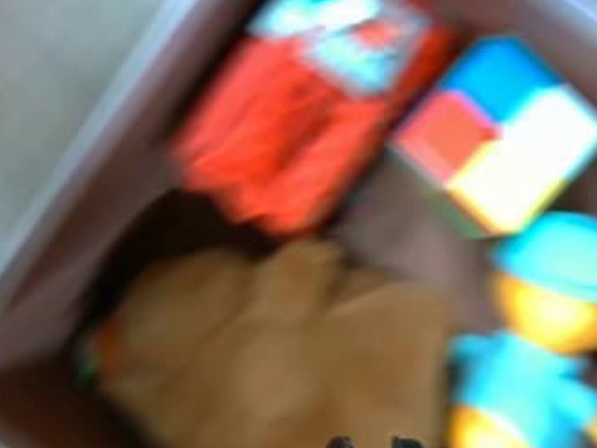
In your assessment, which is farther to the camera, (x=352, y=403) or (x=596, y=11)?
(x=352, y=403)

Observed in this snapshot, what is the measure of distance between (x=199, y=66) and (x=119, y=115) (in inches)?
1.33

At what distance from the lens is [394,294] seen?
22.6 cm

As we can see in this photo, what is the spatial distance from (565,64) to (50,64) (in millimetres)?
199

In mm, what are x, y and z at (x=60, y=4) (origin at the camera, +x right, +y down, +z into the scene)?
(-94, -88, 256)

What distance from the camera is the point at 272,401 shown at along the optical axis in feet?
0.694

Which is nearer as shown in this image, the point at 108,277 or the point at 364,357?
the point at 364,357

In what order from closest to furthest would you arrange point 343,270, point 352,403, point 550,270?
point 550,270, point 352,403, point 343,270

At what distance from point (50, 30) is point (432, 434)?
0.219m

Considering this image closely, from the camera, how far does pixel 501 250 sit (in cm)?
20.2

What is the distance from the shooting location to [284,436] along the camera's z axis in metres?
0.208

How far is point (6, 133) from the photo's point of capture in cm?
25.6

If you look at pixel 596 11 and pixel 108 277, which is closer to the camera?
pixel 596 11

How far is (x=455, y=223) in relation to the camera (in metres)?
0.239

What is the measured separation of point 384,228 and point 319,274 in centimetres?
3.5

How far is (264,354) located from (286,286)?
0.026 meters

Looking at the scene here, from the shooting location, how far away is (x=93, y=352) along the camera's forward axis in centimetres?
23.3

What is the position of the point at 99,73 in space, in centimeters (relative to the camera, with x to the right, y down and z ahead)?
(-7.9, -6.0, 25.4)

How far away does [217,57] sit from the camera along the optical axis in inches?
7.70

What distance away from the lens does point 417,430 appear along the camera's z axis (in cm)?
20.7

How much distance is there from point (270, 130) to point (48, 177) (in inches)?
4.64

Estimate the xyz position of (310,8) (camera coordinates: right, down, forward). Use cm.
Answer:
(0.4, -6.3, 17.5)

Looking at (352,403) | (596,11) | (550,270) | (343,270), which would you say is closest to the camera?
(596,11)
